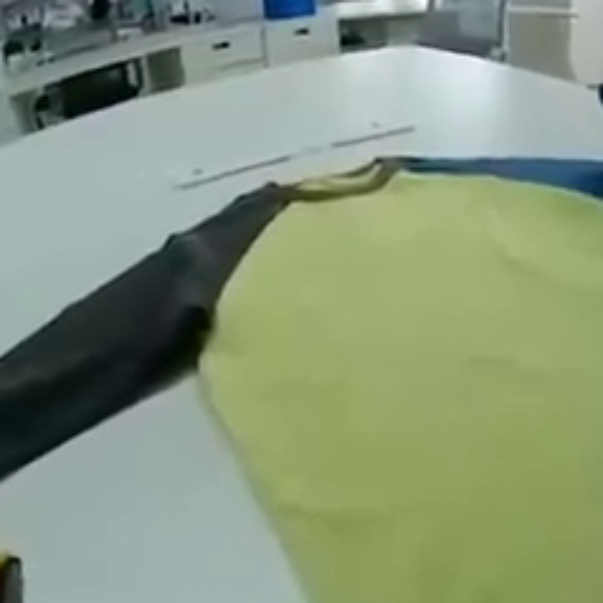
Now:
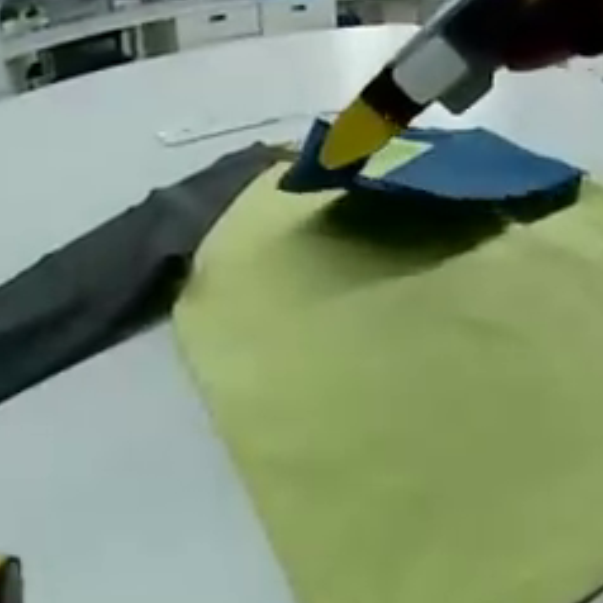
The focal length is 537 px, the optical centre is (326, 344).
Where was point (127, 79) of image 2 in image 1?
[137, 117]
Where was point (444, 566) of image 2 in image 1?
[471, 601]
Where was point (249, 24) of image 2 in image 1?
[252, 50]
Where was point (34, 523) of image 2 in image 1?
[64, 572]
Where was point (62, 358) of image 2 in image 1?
[92, 410]
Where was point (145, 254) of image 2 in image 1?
[168, 305]
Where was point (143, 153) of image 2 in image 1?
[156, 196]
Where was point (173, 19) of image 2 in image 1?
[177, 48]
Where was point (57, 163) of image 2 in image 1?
[72, 207]
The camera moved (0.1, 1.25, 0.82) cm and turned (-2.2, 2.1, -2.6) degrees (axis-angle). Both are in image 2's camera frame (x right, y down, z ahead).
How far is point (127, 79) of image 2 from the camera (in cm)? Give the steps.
In image 1: (137, 117)
Lens distortion: too large to triangulate
Estimated depth ≈ 80.7 cm
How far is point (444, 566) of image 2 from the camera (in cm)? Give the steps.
In image 1: (471, 601)
Lens distortion: too large to triangulate
Estimated depth ≈ 17.8 cm
